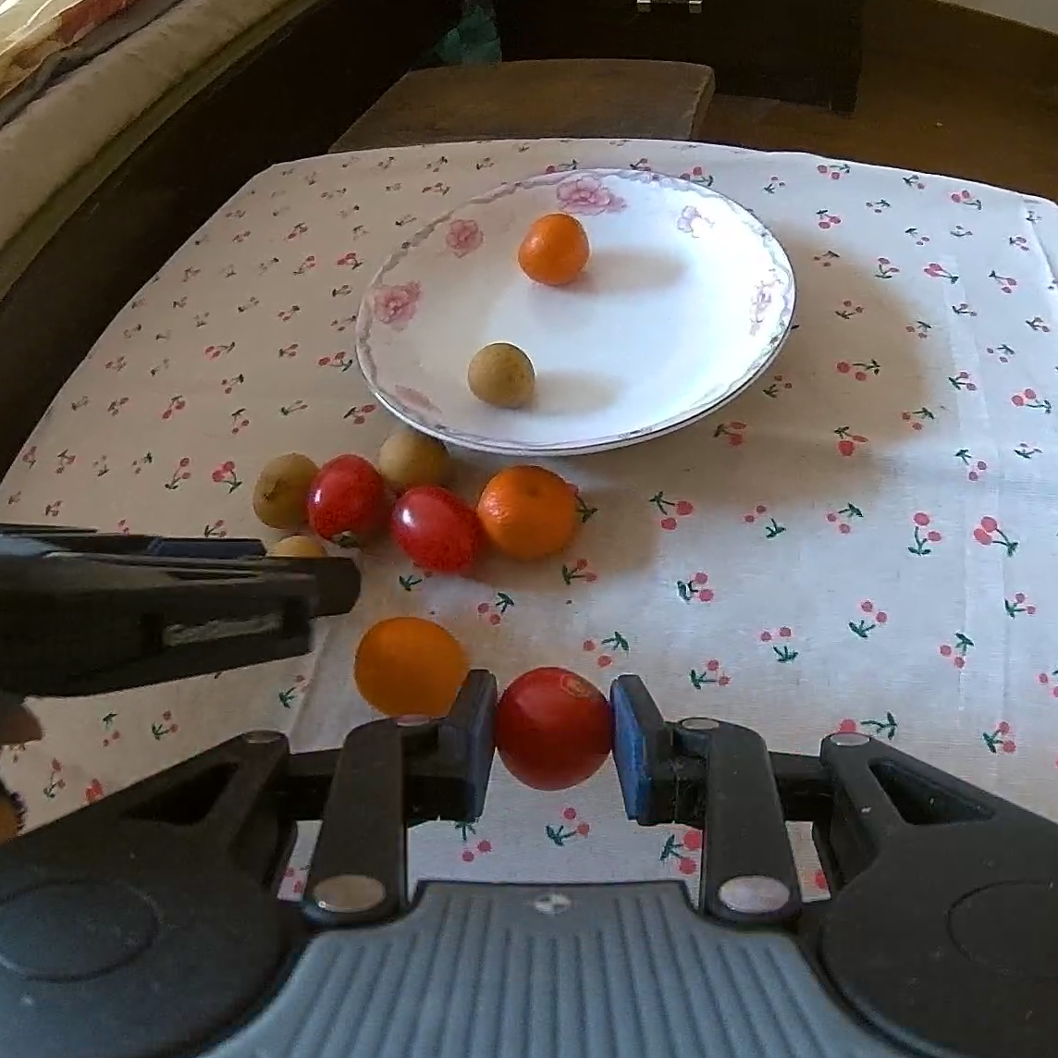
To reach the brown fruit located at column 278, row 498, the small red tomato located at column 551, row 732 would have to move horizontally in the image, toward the left.
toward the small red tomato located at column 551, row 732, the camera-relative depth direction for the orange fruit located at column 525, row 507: closer
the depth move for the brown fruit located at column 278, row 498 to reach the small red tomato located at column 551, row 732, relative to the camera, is closer
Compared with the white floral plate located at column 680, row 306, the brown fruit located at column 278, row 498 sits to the left in the photo.
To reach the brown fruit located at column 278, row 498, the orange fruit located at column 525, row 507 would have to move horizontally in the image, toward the left.
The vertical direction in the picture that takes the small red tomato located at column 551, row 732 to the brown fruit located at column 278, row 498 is up.
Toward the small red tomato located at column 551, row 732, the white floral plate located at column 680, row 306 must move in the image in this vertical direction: down.
